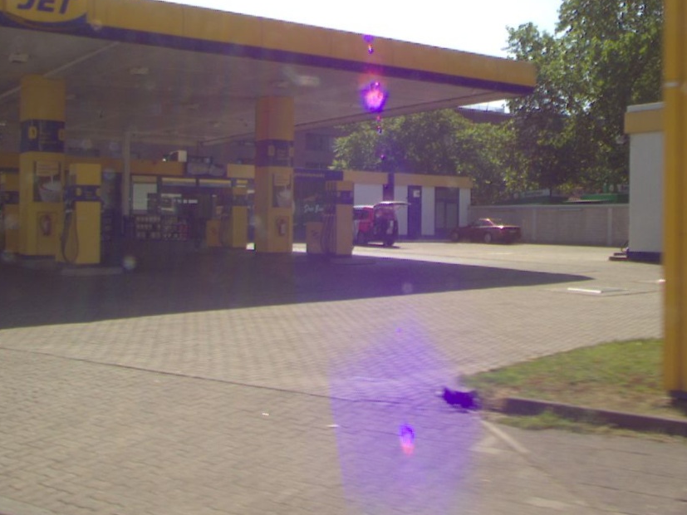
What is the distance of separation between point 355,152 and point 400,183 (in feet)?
21.3

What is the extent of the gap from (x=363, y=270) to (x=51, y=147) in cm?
853

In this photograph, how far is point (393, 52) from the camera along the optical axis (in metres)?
19.6

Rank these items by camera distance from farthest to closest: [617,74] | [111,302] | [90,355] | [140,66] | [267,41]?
[617,74] > [140,66] > [267,41] > [111,302] > [90,355]

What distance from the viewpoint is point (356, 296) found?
14.8 m

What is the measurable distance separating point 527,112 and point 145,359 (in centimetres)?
5139

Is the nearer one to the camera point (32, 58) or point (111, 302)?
point (111, 302)

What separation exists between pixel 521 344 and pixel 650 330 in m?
1.99

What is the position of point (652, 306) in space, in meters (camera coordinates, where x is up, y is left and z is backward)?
(-0.77, -5.08, -13.21)

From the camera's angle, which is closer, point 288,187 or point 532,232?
point 288,187

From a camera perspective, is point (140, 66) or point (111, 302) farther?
point (140, 66)

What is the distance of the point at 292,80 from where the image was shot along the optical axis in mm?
21759

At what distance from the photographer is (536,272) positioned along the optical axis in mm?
20019

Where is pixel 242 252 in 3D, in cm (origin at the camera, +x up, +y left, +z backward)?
(15, 321, -2644)

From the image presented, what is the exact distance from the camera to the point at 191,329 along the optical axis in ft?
36.2

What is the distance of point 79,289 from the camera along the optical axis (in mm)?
15540

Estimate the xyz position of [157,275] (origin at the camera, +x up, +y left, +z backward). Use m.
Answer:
(-0.36, 4.05, -18.10)

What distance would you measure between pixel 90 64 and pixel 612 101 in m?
36.0

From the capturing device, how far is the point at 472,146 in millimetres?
48216

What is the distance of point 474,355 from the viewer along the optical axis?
904 centimetres

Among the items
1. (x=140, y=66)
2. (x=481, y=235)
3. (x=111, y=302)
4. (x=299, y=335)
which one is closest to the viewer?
(x=299, y=335)

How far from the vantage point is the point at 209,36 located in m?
16.9

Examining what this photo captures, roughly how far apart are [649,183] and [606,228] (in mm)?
16904
